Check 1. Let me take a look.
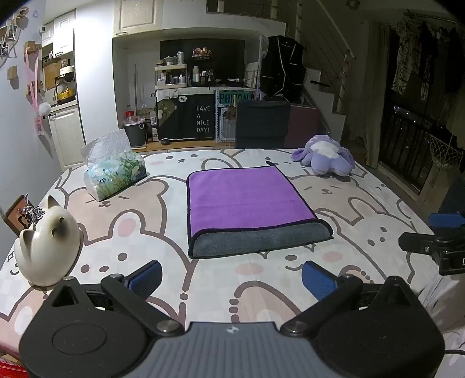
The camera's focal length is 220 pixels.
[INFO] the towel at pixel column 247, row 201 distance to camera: 0.524 m
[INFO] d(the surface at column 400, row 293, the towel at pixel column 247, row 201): 0.462 m
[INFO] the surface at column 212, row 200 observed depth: 0.519 m
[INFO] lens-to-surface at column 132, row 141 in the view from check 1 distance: 2.071 m
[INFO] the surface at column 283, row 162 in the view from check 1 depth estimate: 0.726 m
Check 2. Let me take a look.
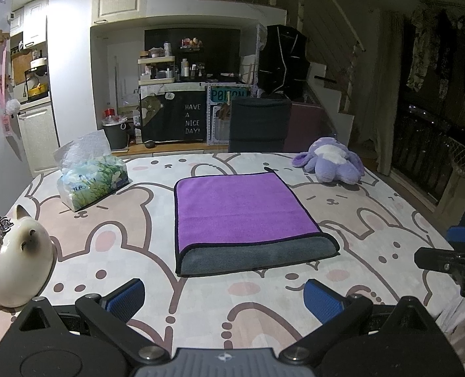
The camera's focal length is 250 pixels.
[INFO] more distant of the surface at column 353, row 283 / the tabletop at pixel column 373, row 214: The tabletop at pixel column 373, row 214
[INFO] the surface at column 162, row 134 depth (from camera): 2.228 m
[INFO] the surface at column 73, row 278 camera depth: 0.331 m
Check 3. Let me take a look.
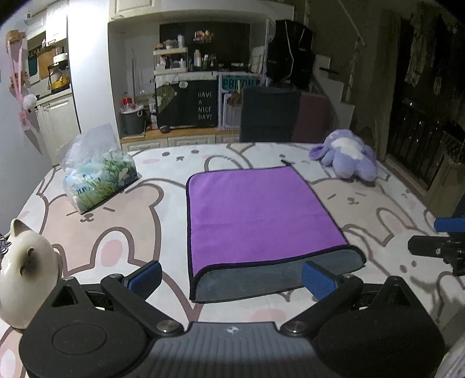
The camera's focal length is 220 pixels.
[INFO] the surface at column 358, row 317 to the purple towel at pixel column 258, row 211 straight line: 0.369 m
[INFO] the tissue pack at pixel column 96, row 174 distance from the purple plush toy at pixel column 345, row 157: 0.623 m
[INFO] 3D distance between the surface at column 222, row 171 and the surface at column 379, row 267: 0.413 m
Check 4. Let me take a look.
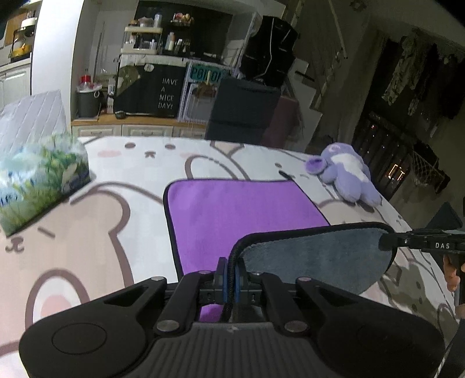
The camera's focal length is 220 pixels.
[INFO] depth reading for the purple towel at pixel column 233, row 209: 0.336 m
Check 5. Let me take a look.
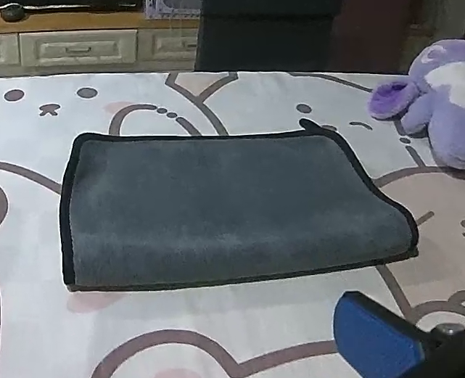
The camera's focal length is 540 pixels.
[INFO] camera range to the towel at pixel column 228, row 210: 0.465 m
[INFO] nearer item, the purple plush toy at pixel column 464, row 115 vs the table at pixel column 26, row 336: The table
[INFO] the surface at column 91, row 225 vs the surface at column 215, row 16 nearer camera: The surface at column 91, row 225
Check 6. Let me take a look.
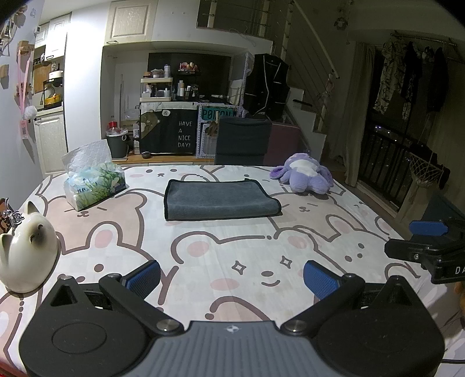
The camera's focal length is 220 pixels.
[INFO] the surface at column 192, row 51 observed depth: 1.897 m
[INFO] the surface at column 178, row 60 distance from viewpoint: 1.929 m
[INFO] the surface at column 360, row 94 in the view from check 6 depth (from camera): 2.370 m
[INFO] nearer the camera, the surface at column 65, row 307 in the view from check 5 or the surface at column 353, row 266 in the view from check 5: The surface at column 65, row 307 in the view from check 5
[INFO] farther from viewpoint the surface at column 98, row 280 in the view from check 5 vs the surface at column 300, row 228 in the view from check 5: The surface at column 300, row 228 in the view from check 5
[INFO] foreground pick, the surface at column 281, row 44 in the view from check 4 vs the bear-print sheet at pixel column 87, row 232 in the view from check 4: The bear-print sheet at pixel column 87, row 232 in the view from check 4
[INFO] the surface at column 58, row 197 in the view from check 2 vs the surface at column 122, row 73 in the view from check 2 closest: The surface at column 58, row 197 in the view from check 2
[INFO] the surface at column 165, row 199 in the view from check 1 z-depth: 0.523 m
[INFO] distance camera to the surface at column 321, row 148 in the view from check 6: 2.525 m
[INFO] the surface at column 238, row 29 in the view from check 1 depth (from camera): 1.530 m
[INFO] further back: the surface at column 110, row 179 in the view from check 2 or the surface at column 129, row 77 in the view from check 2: The surface at column 129, row 77 in the view from check 2
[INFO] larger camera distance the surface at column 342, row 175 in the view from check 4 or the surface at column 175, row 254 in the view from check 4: The surface at column 342, row 175 in the view from check 4
